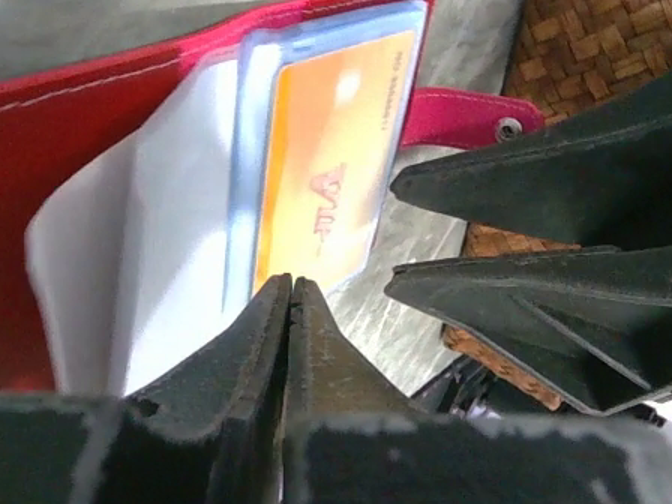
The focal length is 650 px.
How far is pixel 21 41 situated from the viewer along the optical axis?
0.338 ft

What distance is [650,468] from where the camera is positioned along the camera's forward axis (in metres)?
0.03

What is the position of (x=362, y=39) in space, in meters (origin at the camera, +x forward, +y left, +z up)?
(0.161, -0.007, 0.054)

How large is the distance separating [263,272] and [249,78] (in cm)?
5.8

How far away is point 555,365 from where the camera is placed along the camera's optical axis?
20.2 cm

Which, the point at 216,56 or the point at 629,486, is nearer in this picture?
the point at 629,486

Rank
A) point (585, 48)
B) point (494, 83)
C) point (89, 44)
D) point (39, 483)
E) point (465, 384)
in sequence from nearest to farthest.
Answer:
point (39, 483) < point (89, 44) < point (585, 48) < point (494, 83) < point (465, 384)

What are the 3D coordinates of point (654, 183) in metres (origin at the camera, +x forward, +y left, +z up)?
(0.203, -0.100, 0.022)

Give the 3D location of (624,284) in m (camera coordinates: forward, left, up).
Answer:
(0.162, -0.071, -0.008)

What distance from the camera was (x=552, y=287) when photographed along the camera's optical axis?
17.0cm

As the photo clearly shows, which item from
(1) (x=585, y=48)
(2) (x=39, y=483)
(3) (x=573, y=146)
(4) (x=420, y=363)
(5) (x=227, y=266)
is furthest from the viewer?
(4) (x=420, y=363)

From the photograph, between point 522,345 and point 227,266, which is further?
point 522,345

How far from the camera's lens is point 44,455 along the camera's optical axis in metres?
0.03

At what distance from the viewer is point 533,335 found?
19.6 centimetres

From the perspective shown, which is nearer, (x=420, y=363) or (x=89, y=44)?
(x=89, y=44)

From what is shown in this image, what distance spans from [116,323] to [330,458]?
121 millimetres

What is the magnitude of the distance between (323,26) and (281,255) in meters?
0.06

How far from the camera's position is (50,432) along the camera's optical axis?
34mm

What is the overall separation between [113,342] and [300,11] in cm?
8.9

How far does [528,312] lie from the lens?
0.19 metres

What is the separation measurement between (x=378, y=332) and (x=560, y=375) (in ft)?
0.43

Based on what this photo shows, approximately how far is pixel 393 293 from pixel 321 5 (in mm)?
84

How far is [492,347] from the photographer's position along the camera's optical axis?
0.20 meters
